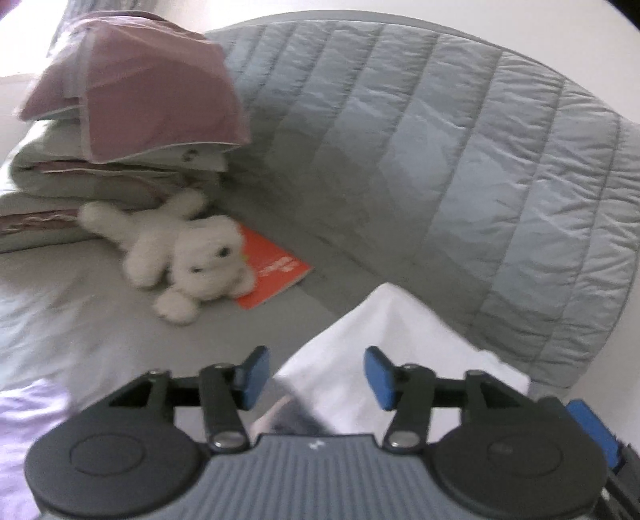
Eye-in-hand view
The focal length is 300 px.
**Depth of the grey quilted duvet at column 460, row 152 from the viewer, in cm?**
The grey quilted duvet at column 460, row 152 sits about 46.3 cm away.

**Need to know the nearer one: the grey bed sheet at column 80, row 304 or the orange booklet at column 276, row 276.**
Looks like the grey bed sheet.

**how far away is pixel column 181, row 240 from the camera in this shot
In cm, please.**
Maybe 44.4 cm.

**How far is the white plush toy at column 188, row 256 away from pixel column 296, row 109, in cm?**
Just about 45.7 cm.

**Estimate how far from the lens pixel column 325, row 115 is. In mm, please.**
Maybe 602 mm.

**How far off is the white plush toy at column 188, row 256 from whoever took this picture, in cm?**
Somewhere near 43.3 cm.

